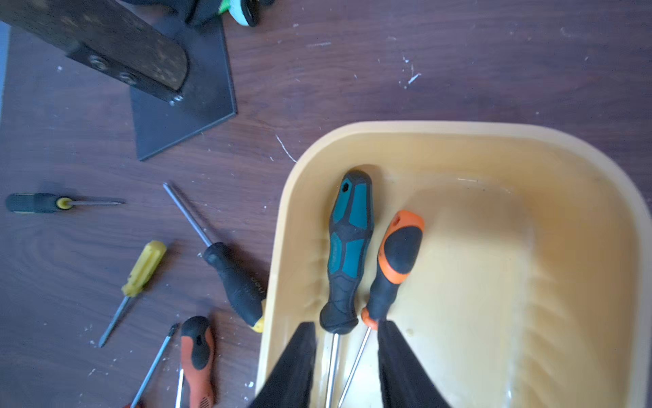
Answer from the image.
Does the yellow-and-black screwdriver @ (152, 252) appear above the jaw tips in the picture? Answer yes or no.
yes
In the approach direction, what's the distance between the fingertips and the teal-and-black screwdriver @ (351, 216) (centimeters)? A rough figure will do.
roughly 7 cm
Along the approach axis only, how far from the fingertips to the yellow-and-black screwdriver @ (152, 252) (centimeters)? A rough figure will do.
roughly 13 cm
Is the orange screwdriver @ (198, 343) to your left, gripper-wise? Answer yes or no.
yes
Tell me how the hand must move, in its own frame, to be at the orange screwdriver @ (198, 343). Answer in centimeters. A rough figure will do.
left by 13 cm, down by 11 cm, forward by 7 cm
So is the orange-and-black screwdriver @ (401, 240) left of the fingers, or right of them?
right
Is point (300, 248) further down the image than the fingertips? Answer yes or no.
no
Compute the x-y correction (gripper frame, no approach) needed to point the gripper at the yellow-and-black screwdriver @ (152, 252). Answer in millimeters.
left by 192 mm, down by 58 mm
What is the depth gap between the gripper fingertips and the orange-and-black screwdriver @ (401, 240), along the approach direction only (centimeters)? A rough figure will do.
roughly 6 cm
